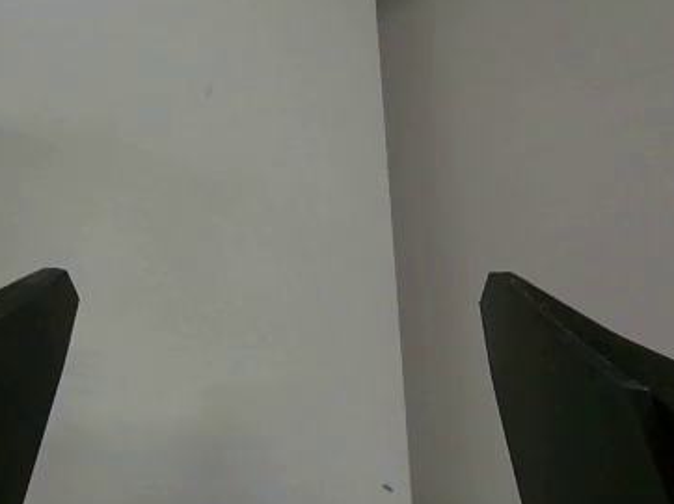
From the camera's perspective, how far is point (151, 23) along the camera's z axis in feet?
0.83

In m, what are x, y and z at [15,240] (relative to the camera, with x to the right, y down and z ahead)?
(-0.091, -0.003, 0.203)

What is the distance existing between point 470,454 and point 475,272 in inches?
3.43

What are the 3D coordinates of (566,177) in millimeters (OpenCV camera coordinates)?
(108, -35, 348)

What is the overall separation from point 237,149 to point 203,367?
0.08m

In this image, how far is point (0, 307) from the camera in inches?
4.60

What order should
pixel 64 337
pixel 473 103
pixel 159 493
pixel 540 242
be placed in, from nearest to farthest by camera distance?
pixel 64 337, pixel 159 493, pixel 540 242, pixel 473 103

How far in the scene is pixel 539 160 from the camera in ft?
1.17

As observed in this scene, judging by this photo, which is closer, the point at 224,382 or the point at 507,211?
the point at 224,382

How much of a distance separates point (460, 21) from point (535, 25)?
4.4 cm

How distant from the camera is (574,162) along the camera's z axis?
347 mm

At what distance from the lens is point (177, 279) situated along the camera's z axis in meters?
0.25

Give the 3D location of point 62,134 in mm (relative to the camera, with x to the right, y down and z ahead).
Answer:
(-85, -36, 219)

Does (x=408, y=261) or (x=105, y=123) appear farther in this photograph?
(x=408, y=261)

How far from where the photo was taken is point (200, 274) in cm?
25.5

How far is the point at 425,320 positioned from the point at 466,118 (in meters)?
0.11

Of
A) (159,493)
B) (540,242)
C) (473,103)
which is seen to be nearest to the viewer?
(159,493)

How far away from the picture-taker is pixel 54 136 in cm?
21.7

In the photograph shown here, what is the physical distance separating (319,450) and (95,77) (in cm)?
16.2

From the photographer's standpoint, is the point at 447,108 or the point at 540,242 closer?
the point at 540,242

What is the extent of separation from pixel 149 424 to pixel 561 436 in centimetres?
15.4

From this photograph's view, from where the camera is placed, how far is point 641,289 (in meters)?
0.32

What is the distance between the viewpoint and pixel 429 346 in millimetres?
363
